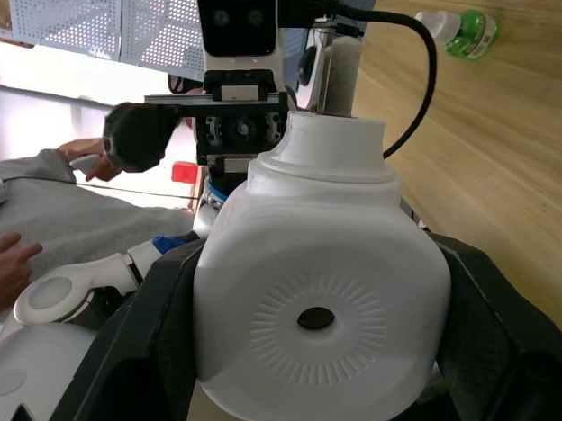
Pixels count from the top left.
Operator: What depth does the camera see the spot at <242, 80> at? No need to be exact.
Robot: Estimated at 19 cm.
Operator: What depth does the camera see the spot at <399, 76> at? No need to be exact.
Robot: Estimated at 52 cm.
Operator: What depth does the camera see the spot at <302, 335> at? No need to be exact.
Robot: Estimated at 8 cm.
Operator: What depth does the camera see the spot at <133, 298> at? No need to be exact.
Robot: Estimated at 7 cm.
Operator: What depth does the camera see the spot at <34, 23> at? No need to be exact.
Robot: Estimated at 135 cm.
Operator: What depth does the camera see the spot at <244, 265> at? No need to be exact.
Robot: Estimated at 7 cm.
